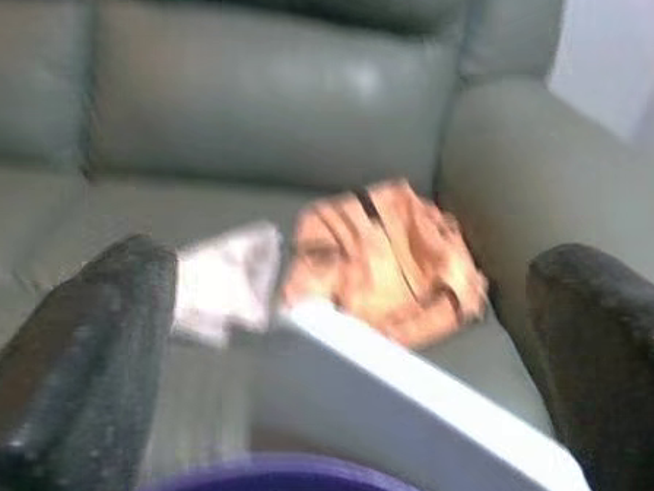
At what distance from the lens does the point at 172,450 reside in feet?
1.611

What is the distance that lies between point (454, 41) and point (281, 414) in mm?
684

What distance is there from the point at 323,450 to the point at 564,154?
54.0cm

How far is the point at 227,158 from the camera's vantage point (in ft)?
2.742

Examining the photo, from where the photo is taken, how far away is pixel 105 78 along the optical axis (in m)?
0.835

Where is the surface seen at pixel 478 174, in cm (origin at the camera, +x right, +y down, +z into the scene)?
(20.0, -9.5, 78.6)

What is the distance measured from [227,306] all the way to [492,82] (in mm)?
531

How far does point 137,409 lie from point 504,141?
77.0 cm

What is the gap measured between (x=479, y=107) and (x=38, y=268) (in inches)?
24.74

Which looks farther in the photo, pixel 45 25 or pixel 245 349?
pixel 45 25

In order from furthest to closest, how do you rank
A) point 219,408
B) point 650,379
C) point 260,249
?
1. point 260,249
2. point 219,408
3. point 650,379

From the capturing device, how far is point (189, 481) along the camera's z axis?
0.303 metres

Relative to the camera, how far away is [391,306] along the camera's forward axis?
66.9 centimetres

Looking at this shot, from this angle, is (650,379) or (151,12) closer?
(650,379)

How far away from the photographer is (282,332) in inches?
13.87

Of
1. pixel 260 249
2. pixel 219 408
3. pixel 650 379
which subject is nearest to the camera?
pixel 650 379

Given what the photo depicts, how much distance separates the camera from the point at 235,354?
0.605m

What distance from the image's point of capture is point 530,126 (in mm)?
789

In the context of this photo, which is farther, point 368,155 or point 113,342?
point 368,155

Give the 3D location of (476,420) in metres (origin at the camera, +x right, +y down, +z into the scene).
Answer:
(0.076, 0.088, 0.303)

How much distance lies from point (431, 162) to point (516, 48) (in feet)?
0.713

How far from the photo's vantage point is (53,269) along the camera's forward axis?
67.8 cm

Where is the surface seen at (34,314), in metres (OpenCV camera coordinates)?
(-0.036, 0.009, 0.073)
